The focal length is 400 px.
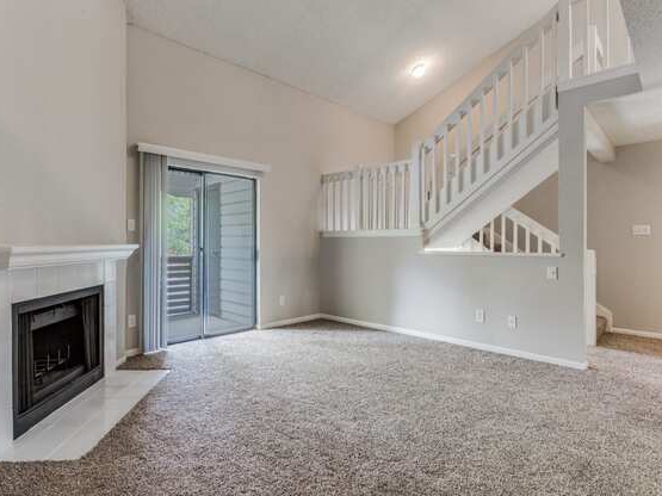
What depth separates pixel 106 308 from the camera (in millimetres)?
3177

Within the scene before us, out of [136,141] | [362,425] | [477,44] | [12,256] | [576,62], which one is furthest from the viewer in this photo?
[477,44]

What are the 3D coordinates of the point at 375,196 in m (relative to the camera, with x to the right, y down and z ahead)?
(0.54, -0.64, 4.99)

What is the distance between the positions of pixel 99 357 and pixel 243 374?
1.11 metres

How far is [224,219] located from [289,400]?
254cm

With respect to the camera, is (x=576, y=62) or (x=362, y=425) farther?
(x=576, y=62)

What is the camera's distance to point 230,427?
7.56ft

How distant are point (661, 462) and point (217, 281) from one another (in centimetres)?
394

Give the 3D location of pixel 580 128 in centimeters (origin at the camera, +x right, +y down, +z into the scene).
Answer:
(209, -101, 346)

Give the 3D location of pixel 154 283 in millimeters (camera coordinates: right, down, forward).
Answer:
(-1691, 337, 3791)

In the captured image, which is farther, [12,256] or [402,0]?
[402,0]

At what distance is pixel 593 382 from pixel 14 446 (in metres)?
3.82

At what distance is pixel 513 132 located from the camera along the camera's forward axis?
12.8 ft

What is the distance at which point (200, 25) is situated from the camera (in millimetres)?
3988

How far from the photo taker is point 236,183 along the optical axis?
187 inches

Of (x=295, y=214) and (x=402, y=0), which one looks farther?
(x=295, y=214)

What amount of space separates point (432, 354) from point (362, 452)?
1.97 metres

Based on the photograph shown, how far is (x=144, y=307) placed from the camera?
376cm

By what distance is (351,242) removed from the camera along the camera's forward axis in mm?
5235

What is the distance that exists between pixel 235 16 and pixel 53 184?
2.53m

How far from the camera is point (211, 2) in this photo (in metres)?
3.79

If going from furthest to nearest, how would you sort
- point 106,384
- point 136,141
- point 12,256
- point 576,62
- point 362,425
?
point 576,62 → point 136,141 → point 106,384 → point 362,425 → point 12,256

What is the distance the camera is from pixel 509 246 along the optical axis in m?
5.32
